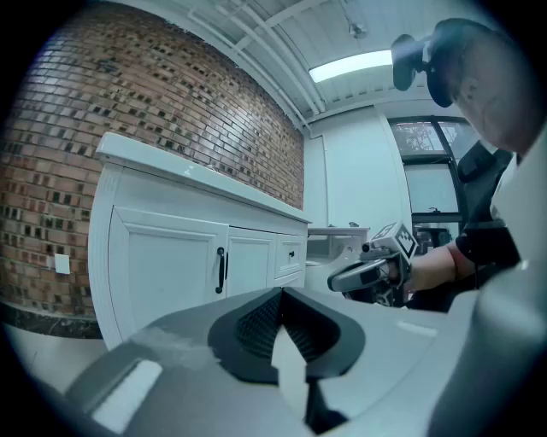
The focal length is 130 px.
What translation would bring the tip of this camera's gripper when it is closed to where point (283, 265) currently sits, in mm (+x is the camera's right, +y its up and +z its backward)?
(33, -197, -576)

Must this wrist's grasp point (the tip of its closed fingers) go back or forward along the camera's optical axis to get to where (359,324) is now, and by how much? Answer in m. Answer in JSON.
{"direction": "back", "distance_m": 0.067}

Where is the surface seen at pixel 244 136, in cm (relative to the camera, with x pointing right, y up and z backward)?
(-29.3, 77.4, -104.7)

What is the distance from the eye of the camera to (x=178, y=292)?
0.895 feet

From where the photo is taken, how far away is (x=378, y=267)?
0.584 feet

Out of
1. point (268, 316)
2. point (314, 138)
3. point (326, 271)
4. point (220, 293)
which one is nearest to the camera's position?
point (268, 316)

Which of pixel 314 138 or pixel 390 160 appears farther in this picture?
pixel 314 138

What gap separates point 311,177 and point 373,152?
1.124m

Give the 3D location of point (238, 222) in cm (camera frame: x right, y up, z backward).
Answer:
(-13.5, -0.9, -45.8)

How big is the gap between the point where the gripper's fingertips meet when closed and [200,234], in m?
0.326

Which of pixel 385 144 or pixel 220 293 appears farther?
pixel 385 144

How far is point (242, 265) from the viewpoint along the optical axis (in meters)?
0.459

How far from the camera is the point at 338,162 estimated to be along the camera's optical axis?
1969mm

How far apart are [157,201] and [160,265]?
0.160 m

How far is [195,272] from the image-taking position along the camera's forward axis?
0.320 m

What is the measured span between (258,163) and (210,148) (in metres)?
0.533

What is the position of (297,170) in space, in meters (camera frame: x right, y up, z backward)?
(0.365, 0.825, -2.041)

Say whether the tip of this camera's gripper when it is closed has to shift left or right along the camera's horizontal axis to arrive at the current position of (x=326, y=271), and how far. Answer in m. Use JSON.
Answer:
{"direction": "right", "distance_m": 0.441}

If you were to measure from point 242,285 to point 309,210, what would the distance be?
1.854 metres

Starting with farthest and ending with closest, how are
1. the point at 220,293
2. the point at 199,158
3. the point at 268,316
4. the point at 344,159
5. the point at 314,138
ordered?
1. the point at 314,138
2. the point at 344,159
3. the point at 199,158
4. the point at 220,293
5. the point at 268,316

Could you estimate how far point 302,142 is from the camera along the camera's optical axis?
2.321m

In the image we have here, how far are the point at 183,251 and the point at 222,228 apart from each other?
0.456 ft

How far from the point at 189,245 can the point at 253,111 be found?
4.949ft

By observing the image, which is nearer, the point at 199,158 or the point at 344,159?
the point at 199,158

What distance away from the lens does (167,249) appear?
267 millimetres

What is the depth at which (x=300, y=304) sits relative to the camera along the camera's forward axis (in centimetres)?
7.4

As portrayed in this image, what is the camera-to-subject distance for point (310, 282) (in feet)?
3.296
